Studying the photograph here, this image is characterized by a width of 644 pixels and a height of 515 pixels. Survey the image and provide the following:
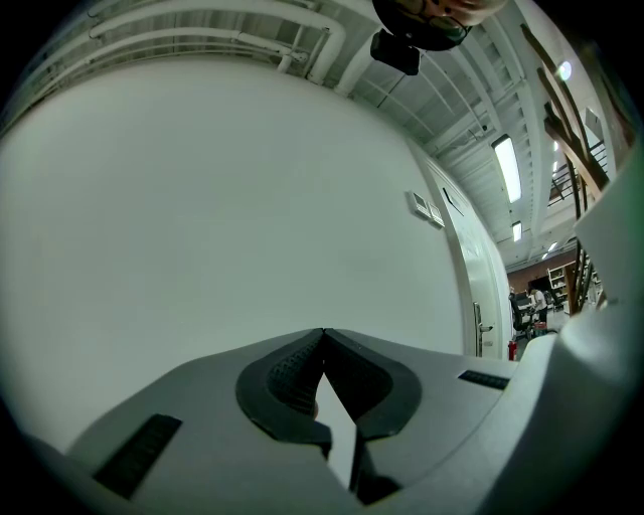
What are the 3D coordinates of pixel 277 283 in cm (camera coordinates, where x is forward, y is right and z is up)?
(19.2, -6.0, -3.5)

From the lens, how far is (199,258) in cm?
16.0

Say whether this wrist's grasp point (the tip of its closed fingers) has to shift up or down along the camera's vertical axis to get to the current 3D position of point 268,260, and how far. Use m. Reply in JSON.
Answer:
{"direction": "up", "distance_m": 0.048}

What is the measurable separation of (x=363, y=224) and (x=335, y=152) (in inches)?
8.68

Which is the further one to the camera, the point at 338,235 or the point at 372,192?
the point at 372,192

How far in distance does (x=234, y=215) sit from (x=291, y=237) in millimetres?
88

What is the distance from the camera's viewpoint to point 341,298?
22.6cm

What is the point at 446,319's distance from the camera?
35.1cm

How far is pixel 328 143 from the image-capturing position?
14.01 inches

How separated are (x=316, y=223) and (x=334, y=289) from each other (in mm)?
110

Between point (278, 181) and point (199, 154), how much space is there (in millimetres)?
157

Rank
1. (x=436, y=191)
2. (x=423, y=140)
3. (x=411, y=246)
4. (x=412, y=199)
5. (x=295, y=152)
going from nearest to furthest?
(x=295, y=152) → (x=411, y=246) → (x=412, y=199) → (x=436, y=191) → (x=423, y=140)

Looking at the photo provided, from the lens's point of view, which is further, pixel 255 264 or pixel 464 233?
pixel 464 233

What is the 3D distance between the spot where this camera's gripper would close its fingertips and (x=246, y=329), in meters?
0.115

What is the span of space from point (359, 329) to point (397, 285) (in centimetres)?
13.1

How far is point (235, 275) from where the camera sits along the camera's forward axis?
0.570 feet

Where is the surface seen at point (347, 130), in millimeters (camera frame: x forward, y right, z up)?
(443, 87, 445)

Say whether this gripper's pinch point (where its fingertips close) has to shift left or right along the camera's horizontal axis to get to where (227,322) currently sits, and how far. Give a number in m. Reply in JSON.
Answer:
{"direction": "left", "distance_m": 0.119}

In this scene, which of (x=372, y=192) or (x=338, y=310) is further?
(x=372, y=192)

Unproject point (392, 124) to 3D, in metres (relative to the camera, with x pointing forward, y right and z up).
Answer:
(0.855, 0.516, 0.978)

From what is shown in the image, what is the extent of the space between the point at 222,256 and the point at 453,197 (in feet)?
4.559

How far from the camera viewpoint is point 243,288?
0.172m

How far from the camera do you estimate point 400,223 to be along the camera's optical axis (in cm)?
37.1

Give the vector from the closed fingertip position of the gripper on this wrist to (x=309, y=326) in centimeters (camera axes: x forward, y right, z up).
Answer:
(8.1, -2.6, -4.0)

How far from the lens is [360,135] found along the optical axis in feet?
1.554

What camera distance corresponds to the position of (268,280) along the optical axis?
0.189m

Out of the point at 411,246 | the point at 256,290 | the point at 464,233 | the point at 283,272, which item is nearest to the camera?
the point at 256,290
